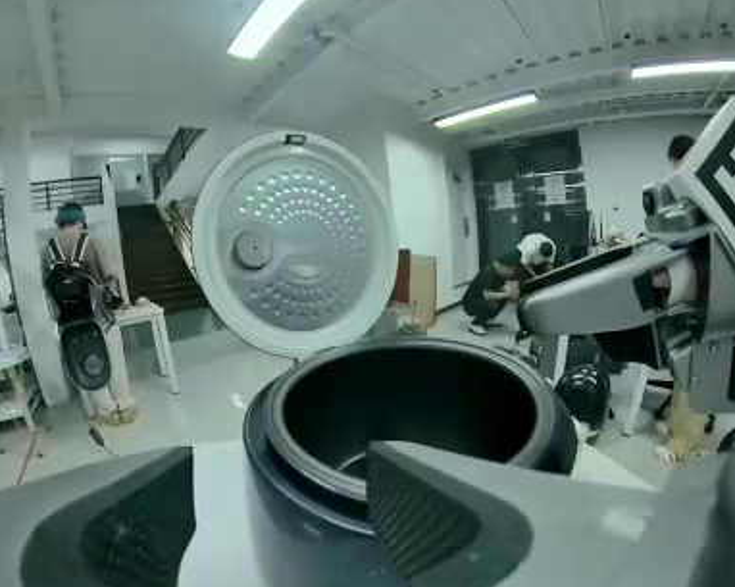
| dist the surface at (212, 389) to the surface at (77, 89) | 3.0 m |
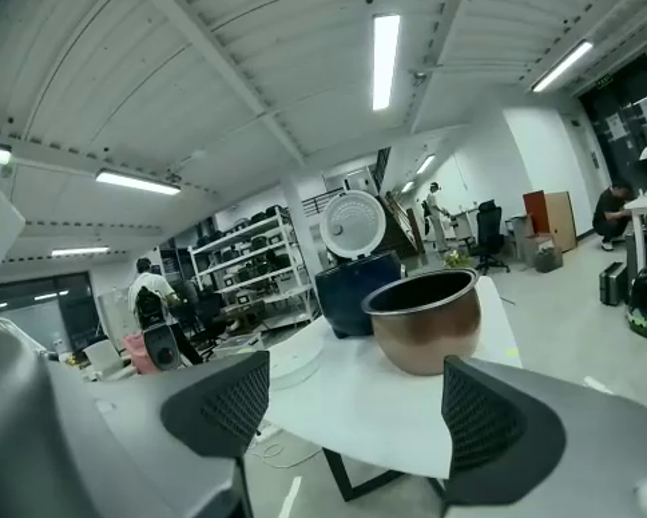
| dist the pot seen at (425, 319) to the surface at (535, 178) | 3.6 m |
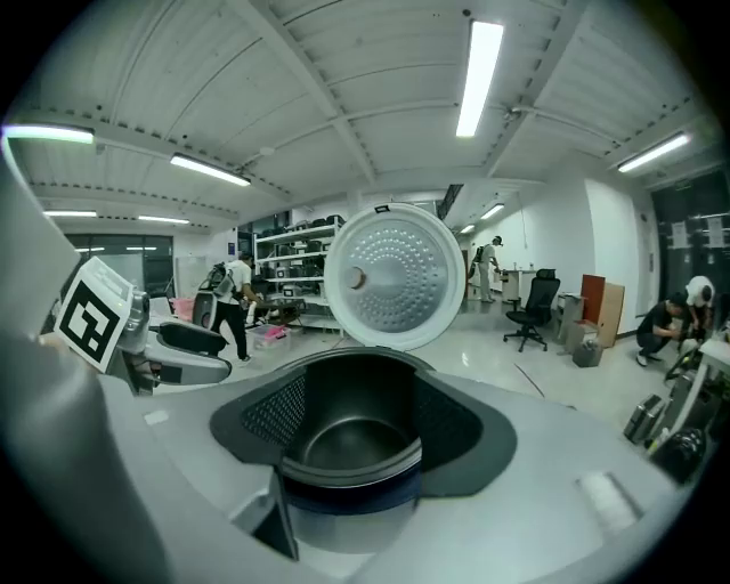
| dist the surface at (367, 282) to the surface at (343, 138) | 2.2 m |
